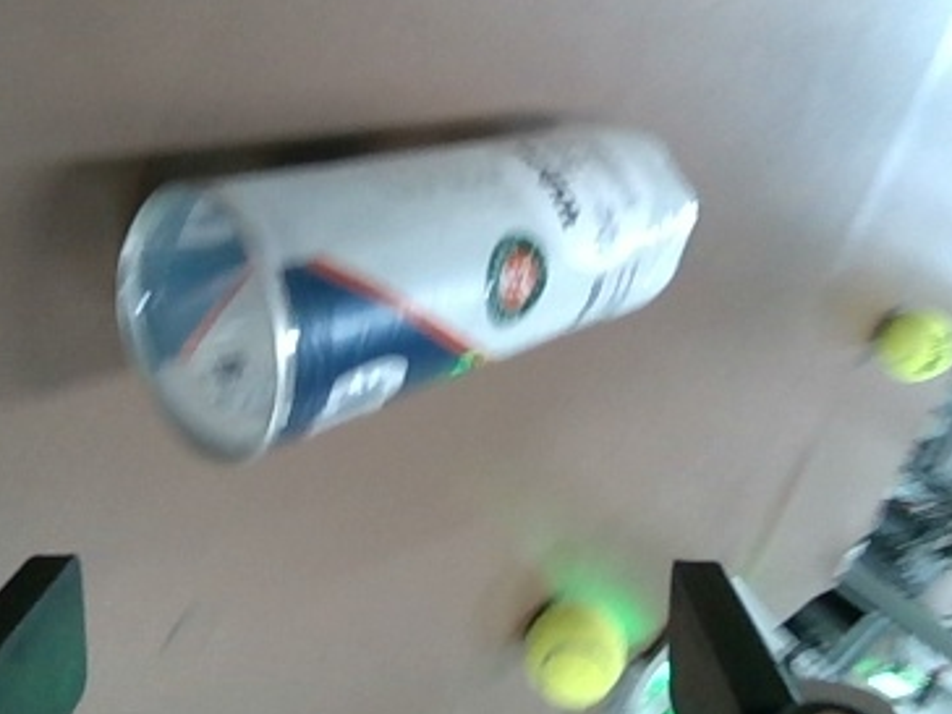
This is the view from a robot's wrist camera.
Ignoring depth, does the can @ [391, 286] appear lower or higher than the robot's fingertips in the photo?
higher
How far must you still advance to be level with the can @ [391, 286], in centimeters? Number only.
12.3
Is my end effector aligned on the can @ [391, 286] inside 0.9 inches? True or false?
false
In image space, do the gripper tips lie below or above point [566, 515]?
below
